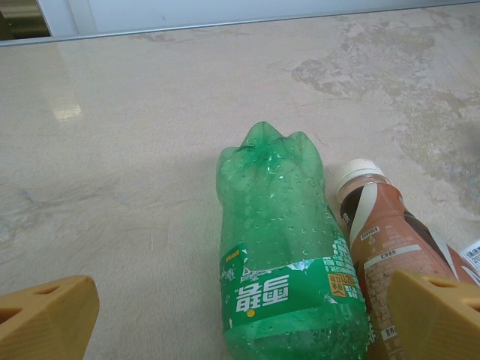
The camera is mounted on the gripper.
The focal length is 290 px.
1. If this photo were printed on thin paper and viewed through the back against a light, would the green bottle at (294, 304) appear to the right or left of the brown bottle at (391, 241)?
right
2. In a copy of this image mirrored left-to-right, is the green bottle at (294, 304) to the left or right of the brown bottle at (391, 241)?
right
